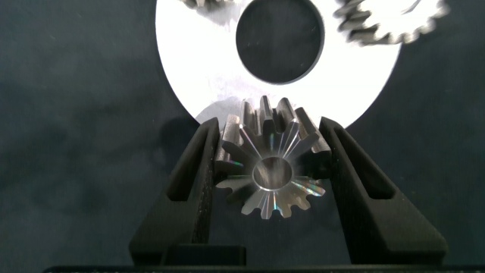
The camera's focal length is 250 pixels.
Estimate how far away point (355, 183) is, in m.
0.083
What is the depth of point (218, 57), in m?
0.140
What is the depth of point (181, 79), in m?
0.142
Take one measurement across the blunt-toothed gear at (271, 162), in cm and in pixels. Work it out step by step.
Real size ≈ 5.5 cm
Endpoints: (262, 217), (283, 99)
Size in pixels = √((283 - 262)² + (217 - 99)²) = 120 px
